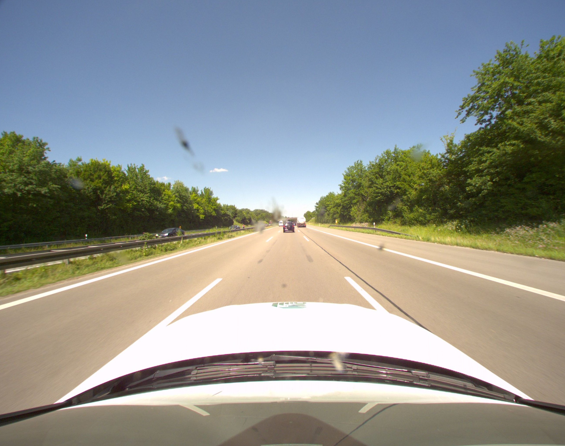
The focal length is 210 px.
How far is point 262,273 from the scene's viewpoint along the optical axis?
6.44m

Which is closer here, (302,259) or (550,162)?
(302,259)

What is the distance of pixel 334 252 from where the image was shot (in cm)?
1048

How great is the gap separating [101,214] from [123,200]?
3874 millimetres

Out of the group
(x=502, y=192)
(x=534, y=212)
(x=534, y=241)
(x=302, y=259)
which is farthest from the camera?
(x=502, y=192)

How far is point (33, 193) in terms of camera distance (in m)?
23.1

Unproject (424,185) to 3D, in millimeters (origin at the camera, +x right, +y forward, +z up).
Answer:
(15960, 23446, 4083)

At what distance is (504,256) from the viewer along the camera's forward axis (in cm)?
821

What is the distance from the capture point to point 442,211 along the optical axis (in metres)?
19.0

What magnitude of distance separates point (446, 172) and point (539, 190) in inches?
245

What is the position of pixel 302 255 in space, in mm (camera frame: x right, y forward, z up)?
(951, 9728, -1495)

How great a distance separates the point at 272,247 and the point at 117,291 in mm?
8849

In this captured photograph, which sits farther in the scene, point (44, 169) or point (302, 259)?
point (44, 169)

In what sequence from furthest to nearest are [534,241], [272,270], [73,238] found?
1. [73,238]
2. [534,241]
3. [272,270]

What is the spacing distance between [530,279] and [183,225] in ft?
213

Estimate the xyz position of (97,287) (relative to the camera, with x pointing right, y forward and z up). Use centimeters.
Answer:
(-468, 547, -162)

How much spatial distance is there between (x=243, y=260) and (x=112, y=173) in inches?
1612

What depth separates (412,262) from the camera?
7559mm

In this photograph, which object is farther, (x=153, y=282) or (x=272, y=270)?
(x=272, y=270)

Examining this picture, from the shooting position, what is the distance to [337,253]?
10.0 metres

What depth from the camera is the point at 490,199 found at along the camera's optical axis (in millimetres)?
14657

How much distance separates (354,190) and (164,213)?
4323 cm

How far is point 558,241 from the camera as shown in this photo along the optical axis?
30.1 ft
